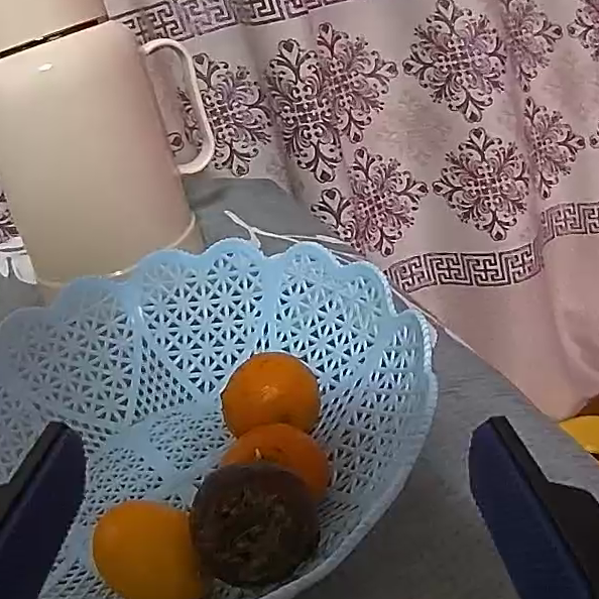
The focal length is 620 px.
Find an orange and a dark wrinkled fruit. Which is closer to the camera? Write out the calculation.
Orange: pixel (274, 387), depth ≈ 23.2 cm
Dark wrinkled fruit: pixel (252, 514), depth ≈ 16.7 cm
Depths: 16.7 < 23.2
Answer: dark wrinkled fruit
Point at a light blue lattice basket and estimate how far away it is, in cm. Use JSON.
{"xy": [129, 360], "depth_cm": 30.2}
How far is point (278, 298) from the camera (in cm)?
29.1
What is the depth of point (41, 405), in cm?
27.8
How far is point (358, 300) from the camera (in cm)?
25.7
